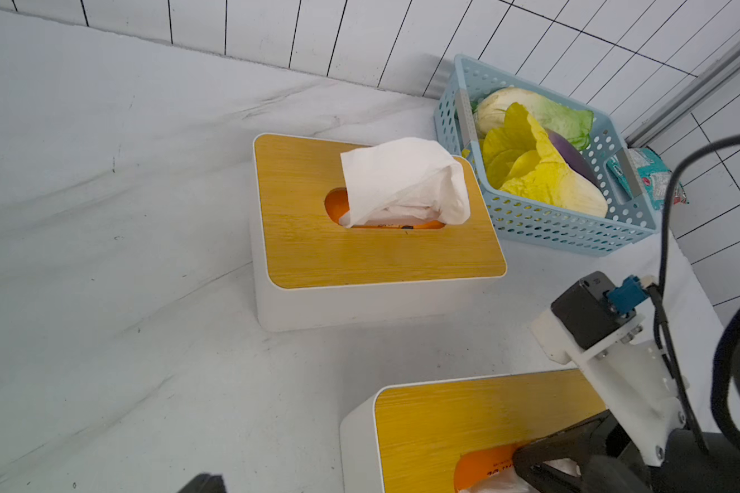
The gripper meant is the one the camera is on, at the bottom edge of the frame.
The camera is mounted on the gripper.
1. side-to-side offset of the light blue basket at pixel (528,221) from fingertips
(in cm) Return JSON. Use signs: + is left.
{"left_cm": -17.2}
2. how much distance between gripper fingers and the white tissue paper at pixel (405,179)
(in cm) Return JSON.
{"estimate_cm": 20.5}
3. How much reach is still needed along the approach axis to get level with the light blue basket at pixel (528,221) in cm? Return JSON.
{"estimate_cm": 36.8}
